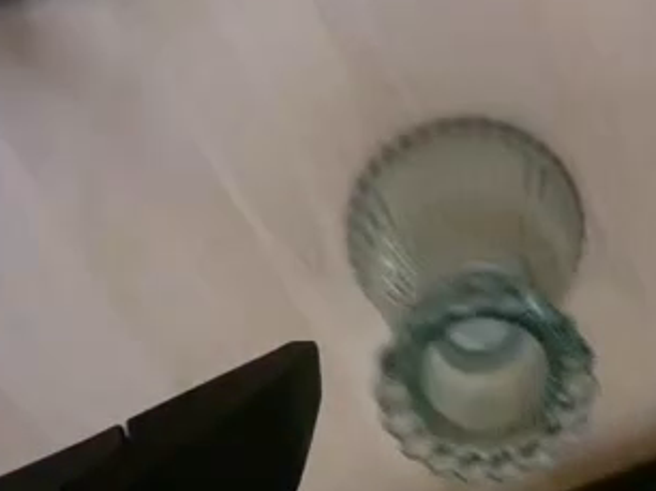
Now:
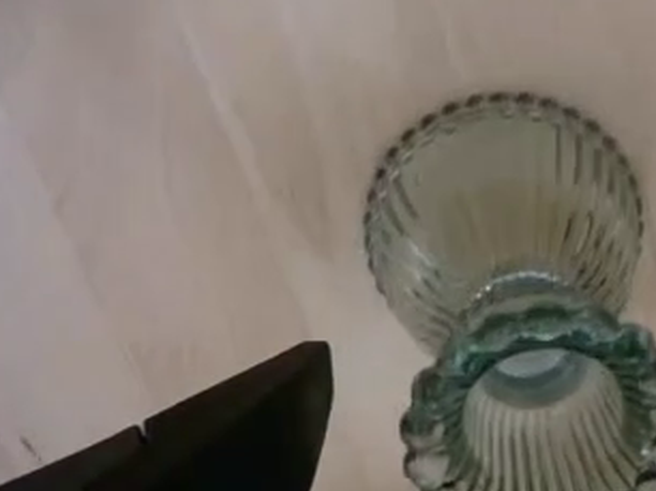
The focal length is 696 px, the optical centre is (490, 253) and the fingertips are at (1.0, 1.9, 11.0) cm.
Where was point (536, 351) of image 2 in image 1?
[469, 321]
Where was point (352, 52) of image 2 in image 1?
[319, 106]
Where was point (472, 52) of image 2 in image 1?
[418, 90]
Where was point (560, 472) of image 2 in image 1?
[509, 411]
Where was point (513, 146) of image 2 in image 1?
[460, 162]
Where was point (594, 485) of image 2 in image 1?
[535, 421]
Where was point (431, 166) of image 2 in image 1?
[394, 188]
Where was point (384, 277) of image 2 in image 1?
[367, 286]
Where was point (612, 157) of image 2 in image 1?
[545, 160]
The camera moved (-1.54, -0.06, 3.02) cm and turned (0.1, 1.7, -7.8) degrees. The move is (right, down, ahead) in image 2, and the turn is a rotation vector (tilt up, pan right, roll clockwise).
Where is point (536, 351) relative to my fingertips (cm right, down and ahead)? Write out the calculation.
In image 1: (469, 321)
Lens distortion: small
Corrected for the turn = (469, 321) rotated by (-0.1, -1.7, 7.8) degrees = (439, 317)
Disparity in x = 439 - 536 = -97 px
Pixels from centre = 439 - 490 = -51 px
Depth = (focal length × move right - pixels from centre × move ahead) / disparity = (696 × (-1.54) - (-51) × 3.02) / (-97) = (-1071.84 - (-154.02)) / (-97) = -917.82 / (-97) = 9.5 cm
Right of the camera = (x - centre x) × depth / focal length = (536 - 490) × 9.5 / 696 = 0.6 cm
Down from the camera = (y - centre y) × depth / focal length = (351 - 253) × 9.5 / 696 = 1.3 cm
From the fingertips = (right, down, depth) - fingertips = (0.6, 1.3, 9.5) - (1.0, 1.9, 11.0) = (-0.4, -0.6, -1.5) cm
Between the fingers? maybe
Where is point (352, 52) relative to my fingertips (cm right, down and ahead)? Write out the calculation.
In image 1: (319, 106)
Lens distortion: small
Corrected for the turn = (319, 106) rotated by (-0.1, -1.7, 7.8) degrees = (319, 83)
Disparity in x = 319 - 352 = -33 px
Pixels from centre = 319 - 490 = -171 px
Depth = (focal length × move right - pixels from centre × move ahead) / disparity = (696 × (-1.54) - (-171) × 3.02) / (-33) = (-1071.84 - (-516.42)) / (-33) = -555.42 / (-33) = 16.8 cm
Right of the camera = (x - centre x) × depth / focal length = (352 - 490) × 16.8 / 696 = -3.3 cm
Down from the camera = (y - centre y) × depth / focal length = (52 - 253) × 16.8 / 696 = -4.9 cm
From the fingertips = (right, down, depth) - fingertips = (-3.3, -4.9, 16.8) - (1.0, 1.9, 11.0) = (-4.3, -6.8, 5.8) cm
Between the fingers? no
